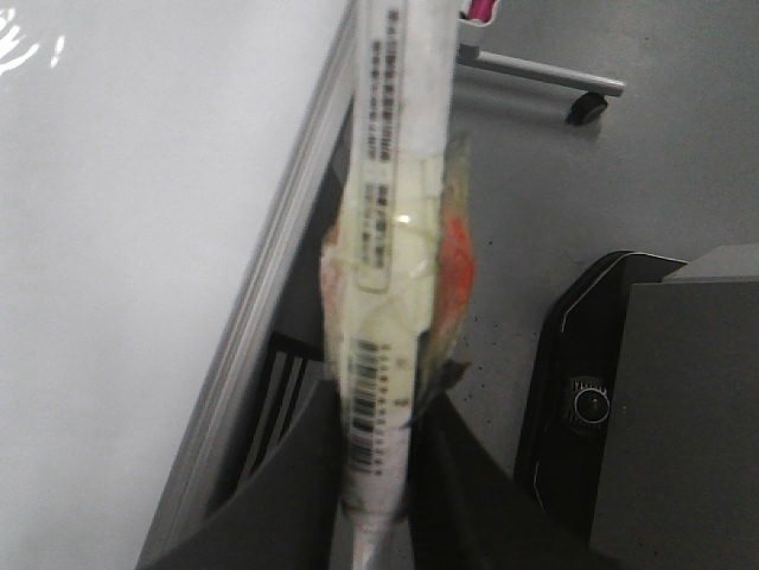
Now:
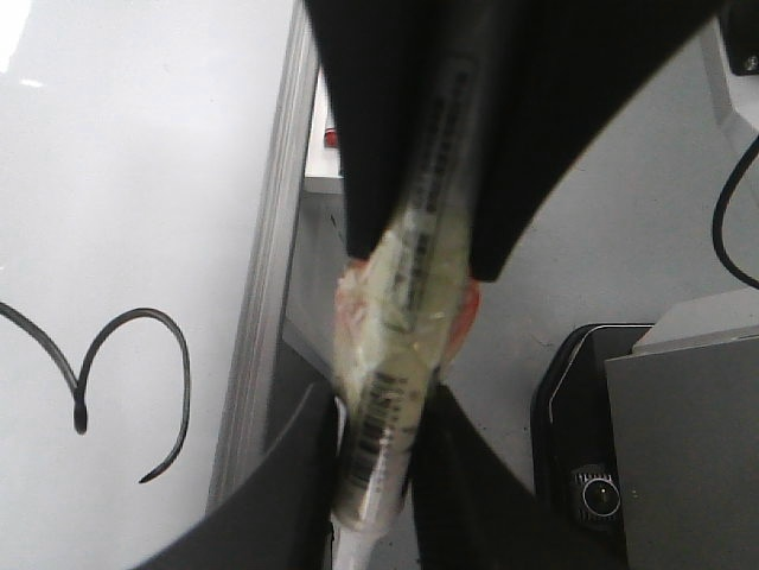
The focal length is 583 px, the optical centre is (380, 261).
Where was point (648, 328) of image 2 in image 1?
[684, 263]
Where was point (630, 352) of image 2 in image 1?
[659, 280]
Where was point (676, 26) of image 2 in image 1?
moved
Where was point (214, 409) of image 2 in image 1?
[269, 173]
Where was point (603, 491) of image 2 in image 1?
[595, 400]
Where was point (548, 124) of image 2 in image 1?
moved
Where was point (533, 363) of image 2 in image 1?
[558, 278]
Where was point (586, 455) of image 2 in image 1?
[587, 367]
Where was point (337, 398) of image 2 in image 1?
on the gripper
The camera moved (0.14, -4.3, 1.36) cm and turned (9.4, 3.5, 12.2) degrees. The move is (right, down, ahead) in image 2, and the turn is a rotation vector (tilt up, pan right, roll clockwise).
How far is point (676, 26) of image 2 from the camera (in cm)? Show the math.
Match in image 1: it moved, so can't triangulate
Estimated depth ≈ 6.4 cm
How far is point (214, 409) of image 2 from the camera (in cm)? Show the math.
Match in image 1: (269, 173)
Lens distortion: small
With the camera's turn undone = (269, 173) rotated by (-9.4, -3.5, -12.2) degrees = (227, 297)
Shift in y = 297 − 409 = -112 px
Pixels from centre = 297 − 261 = 36 px
Depth = (focal length × move down − pixels from centre × move ahead) ÷ shift = (583 × (-4.3) − 36 × 1.36) ÷ (-112) = (-2506.9 − 48.96) ÷ (-112) = -2555.86 ÷ (-112) = 22.8 cm
